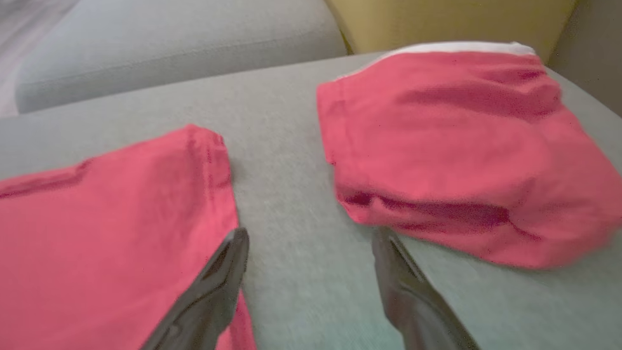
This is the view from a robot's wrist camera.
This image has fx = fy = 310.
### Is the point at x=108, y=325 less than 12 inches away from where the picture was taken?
yes

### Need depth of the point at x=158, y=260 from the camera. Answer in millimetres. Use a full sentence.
Seen from the camera, the point at x=158, y=260 lies at a depth of 157 millimetres.

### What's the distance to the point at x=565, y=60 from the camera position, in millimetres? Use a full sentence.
From the lens, the point at x=565, y=60 is about 505 millimetres away.

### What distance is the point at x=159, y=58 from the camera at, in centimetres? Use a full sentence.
In camera coordinates, the point at x=159, y=58 has a depth of 48.2 centimetres.

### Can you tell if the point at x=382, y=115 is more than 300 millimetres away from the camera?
no

